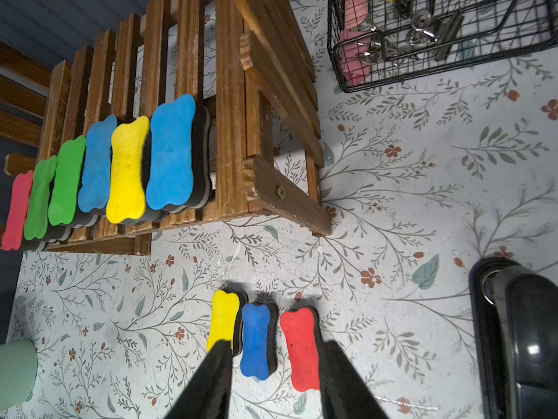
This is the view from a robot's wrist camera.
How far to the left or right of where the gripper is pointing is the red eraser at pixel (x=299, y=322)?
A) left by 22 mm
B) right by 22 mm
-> B) right by 22 mm
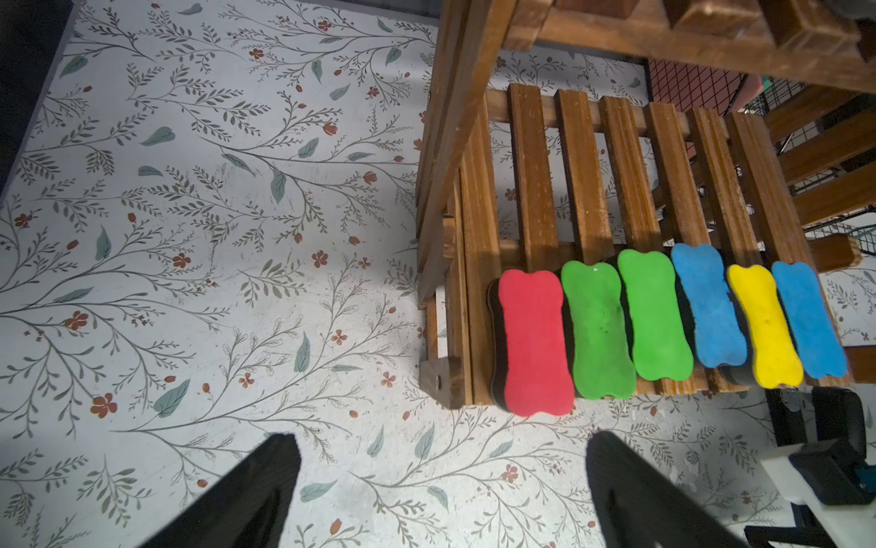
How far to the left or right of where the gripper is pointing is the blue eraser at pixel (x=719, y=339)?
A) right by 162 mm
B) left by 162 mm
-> A) right by 162 mm
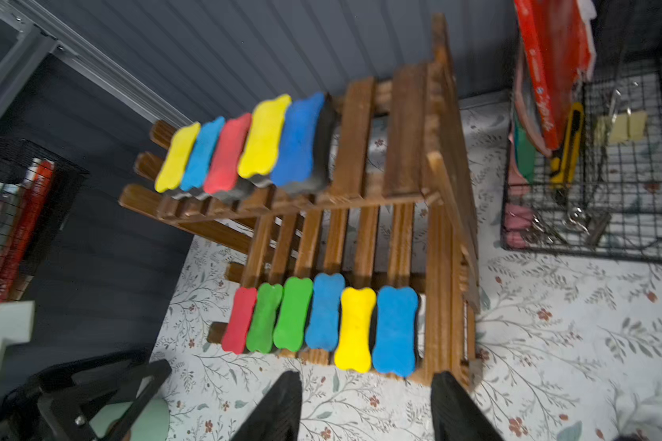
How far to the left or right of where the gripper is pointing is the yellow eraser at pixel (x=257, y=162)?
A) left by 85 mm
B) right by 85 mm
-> A) left by 85 mm
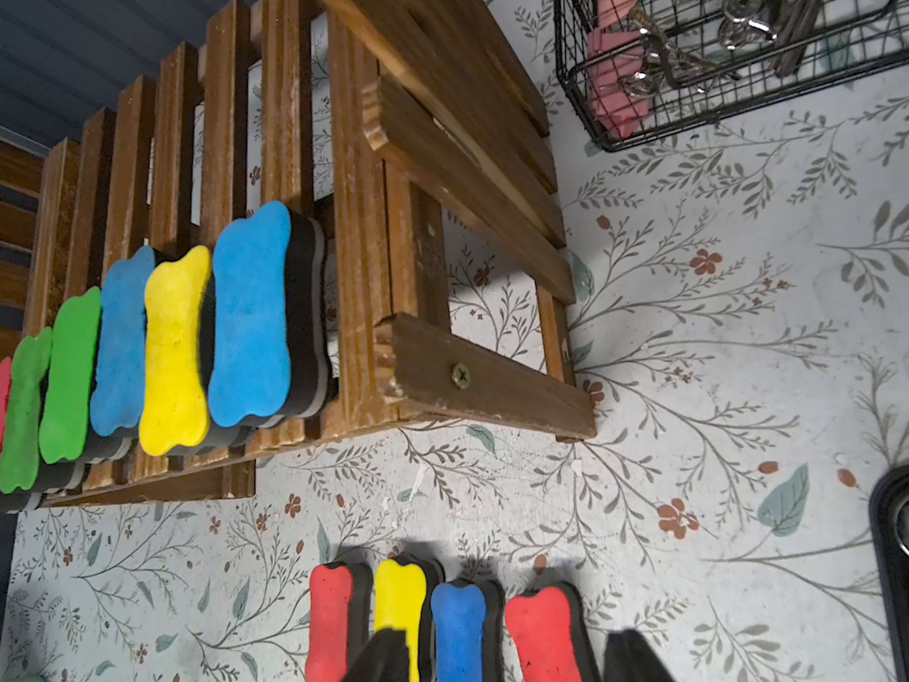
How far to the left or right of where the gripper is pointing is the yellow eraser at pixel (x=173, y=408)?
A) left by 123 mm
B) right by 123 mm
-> A) left by 123 mm
